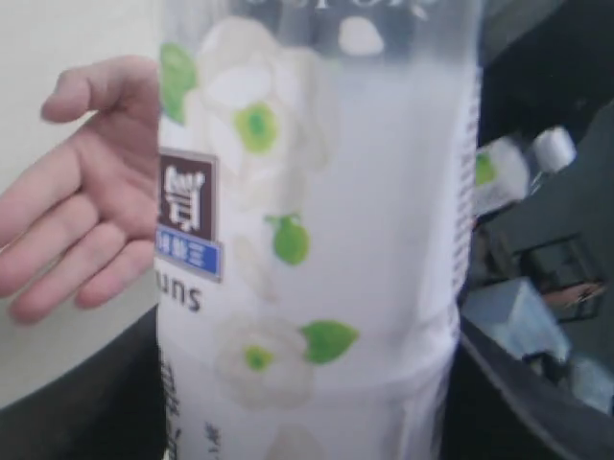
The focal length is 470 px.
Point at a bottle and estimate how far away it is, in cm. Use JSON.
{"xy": [514, 167], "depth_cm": 49.2}
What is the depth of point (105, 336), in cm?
32.6
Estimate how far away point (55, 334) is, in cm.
30.8
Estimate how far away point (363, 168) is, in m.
0.075
